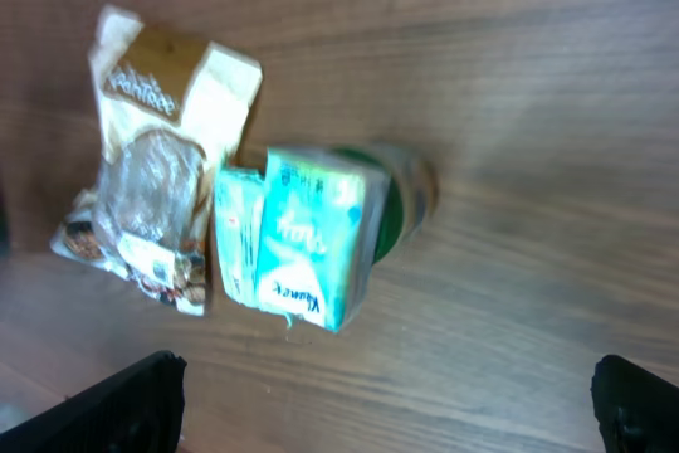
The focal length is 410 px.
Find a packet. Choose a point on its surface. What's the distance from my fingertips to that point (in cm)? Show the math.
Where the fingertips would meet: at (397, 374), depth ≈ 9.5 cm
Packet: at (177, 86), depth ≈ 29.8 cm
Forward = object depth − fingertip depth = 29.8 − 9.5 = 20.3 cm
Right of the fingertips ≈ -16.3 cm
Down from the fingertips ≈ -13.7 cm
Straight-line distance = √(forward² + right² + down²) = √(20.3² + (-16.3)² + (-13.7)²) = 29.4 cm
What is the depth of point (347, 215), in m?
0.171
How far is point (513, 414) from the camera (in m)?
0.285
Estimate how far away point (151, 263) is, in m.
0.339
